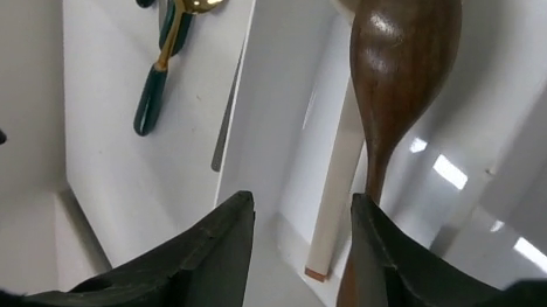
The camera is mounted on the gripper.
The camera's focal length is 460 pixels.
How much further along its pointing direction must the tool tip go to reach the level of the brown wooden spoon near column 408, row 13?

1.0 inches

What is the projected distance from the fingertips to the green handle near column 151, row 100 along the approach direction?

5.9 inches

Would the tool's pointing direction hit within 1 inch of the brown wooden spoon near column 408, row 13? Write 1 for yes and 0 for no.

0

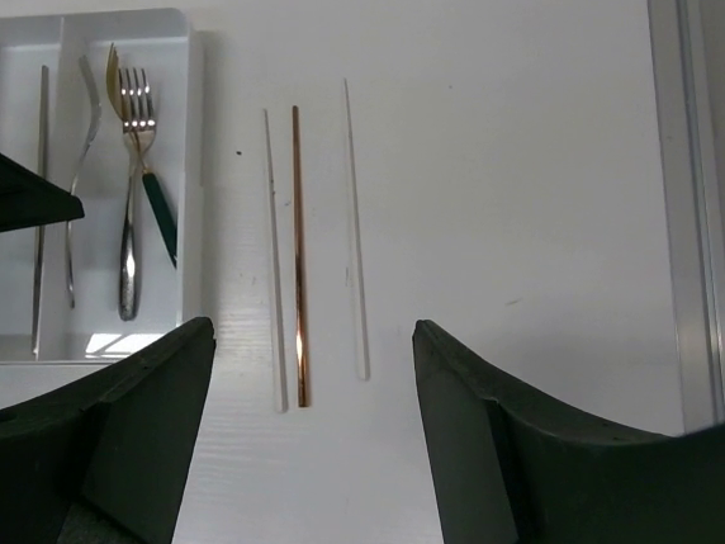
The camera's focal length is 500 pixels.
How much further along its pointing direction must the tool tip go to reach the level of the copper chopstick near column 303, row 396?

3.1 inches

What is the projected distance from the fingertips to the handle near column 162, row 213 along the approach direction?

7.4 inches

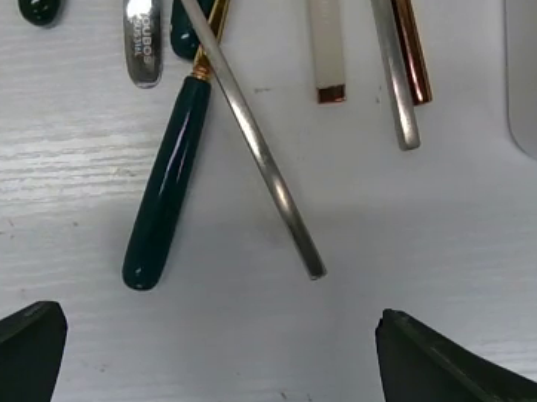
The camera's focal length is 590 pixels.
How much further along its pointing direction must the tool tip go to reach the level of the teal handle near column 156, row 223?

2.6 inches

What is the projected distance from the fingertips to the silver chopstick near column 226, row 77 along the approach direction?

4.1 inches

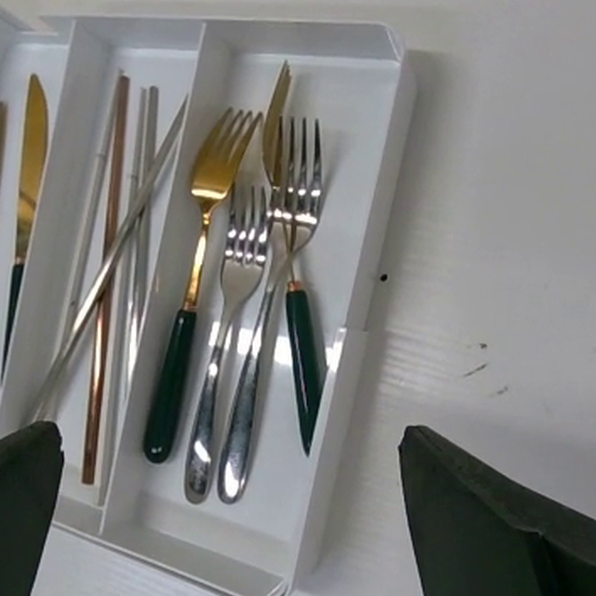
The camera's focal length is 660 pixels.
How much further along its pointing direction must the tool tip go to reach the level of the white tray near column 244, row 551?

2.3 inches

